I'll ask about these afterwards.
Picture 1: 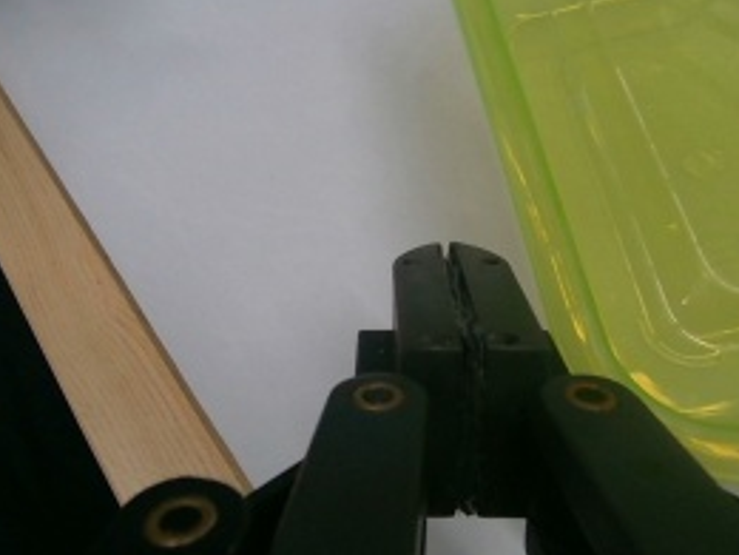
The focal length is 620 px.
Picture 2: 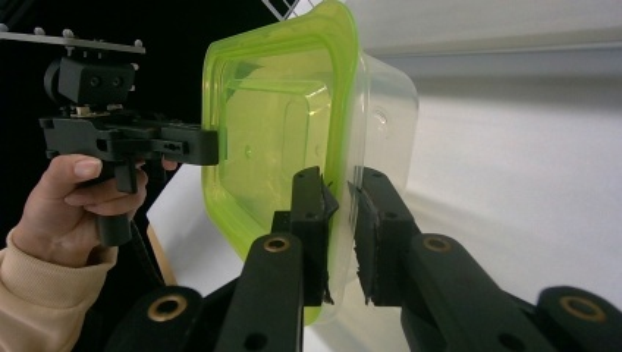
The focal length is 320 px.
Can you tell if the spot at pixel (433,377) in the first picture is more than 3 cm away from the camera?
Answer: Yes.
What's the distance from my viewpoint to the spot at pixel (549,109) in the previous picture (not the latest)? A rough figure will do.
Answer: Close to 17 cm.
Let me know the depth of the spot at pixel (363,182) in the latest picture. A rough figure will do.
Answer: The depth is 10 cm.
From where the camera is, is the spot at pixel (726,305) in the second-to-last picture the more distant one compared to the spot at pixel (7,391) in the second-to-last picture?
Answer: No.
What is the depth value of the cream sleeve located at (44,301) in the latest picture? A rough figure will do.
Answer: Estimated at 29 cm.
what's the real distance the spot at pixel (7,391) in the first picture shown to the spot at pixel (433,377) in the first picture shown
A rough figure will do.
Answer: Close to 25 cm.
